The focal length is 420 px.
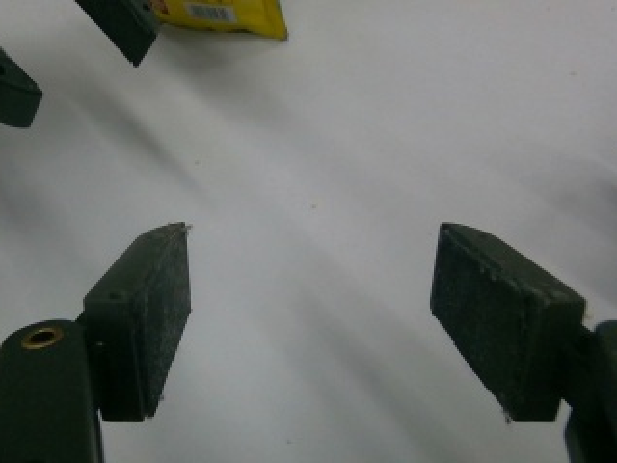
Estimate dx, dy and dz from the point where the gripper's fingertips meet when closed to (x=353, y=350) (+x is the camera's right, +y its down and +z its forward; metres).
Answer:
(0.016, 0.037, 0.042)

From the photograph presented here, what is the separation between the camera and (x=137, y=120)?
231 mm

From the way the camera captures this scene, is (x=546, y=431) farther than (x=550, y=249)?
No

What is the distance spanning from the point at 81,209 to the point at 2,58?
0.308 feet

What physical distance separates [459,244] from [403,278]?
0.256ft

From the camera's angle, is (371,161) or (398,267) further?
(371,161)

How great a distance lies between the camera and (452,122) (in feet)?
0.692

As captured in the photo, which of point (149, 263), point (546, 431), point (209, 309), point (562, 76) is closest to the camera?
point (149, 263)

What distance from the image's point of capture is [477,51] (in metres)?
0.238

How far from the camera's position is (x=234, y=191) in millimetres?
198

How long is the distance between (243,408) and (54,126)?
0.197 meters

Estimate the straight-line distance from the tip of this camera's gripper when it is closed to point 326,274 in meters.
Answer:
0.061

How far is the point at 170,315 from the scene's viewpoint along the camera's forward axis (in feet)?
0.259

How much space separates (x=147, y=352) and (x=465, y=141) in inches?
7.11

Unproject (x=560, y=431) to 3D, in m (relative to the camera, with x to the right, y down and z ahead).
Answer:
(0.079, 0.063, 0.137)

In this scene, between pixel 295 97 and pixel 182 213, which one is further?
pixel 295 97

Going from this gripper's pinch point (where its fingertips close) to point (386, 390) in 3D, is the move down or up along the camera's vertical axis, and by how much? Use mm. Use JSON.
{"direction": "down", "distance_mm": 49}

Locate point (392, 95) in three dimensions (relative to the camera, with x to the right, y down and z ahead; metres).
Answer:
(0.044, -0.072, 0.224)

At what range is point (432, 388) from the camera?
146 millimetres

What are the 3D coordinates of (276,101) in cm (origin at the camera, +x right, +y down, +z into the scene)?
(-1.8, -7.2, 22.9)

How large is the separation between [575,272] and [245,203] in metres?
0.136

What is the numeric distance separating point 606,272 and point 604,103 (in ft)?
0.309

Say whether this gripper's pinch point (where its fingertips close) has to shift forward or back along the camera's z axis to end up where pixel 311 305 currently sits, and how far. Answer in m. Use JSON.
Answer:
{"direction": "forward", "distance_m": 0.053}

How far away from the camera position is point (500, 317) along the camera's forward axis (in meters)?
0.079

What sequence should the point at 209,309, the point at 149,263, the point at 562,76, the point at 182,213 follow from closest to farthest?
the point at 149,263
the point at 209,309
the point at 182,213
the point at 562,76

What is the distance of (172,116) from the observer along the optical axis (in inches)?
9.05

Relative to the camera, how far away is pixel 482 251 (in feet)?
0.284
